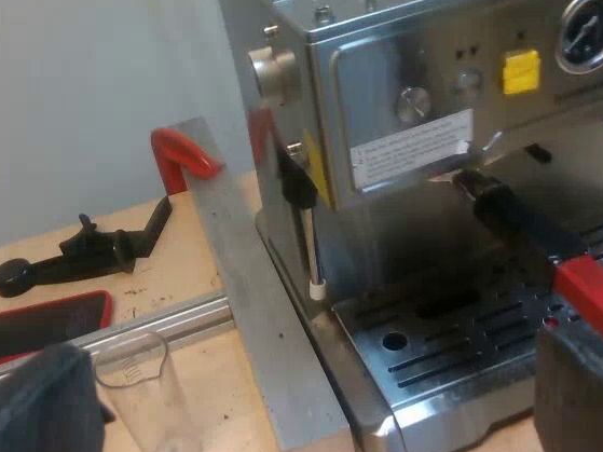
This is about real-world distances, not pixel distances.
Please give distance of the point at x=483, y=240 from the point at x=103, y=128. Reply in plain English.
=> Around 62.2 cm.
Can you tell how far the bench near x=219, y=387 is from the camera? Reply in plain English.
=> Depth: 56.4 cm.
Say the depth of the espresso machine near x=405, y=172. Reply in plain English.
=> 34.7 cm or so.
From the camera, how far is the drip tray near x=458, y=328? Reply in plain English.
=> It's 50.1 cm away.
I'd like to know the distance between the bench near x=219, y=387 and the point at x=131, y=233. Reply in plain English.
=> Straight line: 27.1 cm.
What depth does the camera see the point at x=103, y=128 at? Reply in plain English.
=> 96.6 cm from the camera.
